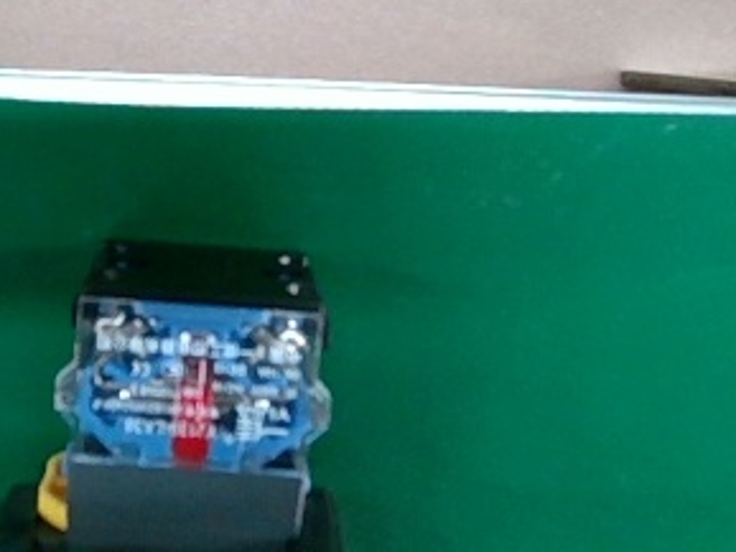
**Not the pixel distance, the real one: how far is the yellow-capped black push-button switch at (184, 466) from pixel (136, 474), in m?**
~0.007 metres

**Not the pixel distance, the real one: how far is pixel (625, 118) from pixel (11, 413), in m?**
~0.106 metres

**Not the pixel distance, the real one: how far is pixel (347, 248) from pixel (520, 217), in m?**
~0.028 metres

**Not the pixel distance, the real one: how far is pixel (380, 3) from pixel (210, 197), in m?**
~0.087 metres

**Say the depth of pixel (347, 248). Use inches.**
6.1 inches.

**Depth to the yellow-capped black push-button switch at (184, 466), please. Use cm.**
About 13.3 centimetres from the camera.

